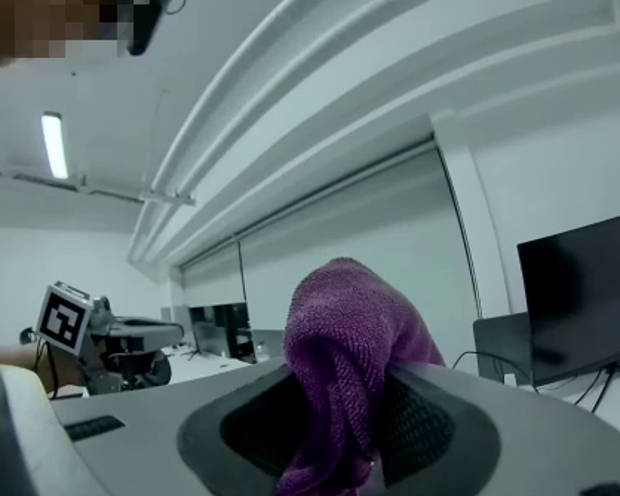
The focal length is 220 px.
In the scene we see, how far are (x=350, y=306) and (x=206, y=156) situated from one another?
1398mm

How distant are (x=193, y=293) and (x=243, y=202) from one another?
1.891 metres

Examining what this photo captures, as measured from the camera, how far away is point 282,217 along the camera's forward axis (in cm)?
162.0

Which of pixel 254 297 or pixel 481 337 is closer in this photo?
pixel 481 337

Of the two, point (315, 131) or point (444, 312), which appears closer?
point (444, 312)

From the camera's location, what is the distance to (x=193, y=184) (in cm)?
147.1

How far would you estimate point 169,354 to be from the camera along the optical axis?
195.1 centimetres

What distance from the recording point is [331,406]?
0.262 ft

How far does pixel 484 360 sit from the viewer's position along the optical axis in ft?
1.794

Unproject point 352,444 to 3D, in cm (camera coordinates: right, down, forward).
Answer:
(1.5, 8.2, 7.5)

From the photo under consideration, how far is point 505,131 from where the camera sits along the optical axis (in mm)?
555

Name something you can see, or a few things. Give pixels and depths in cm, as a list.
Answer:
- cloth (341, 382): 7.7 cm

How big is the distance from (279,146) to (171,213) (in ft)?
4.184

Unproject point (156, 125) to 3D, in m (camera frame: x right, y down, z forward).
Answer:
(-1.883, -1.433, 2.272)

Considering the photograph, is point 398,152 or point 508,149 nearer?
point 508,149

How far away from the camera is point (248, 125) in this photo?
39.69 inches

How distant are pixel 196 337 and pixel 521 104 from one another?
2.585 metres

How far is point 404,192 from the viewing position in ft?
3.330
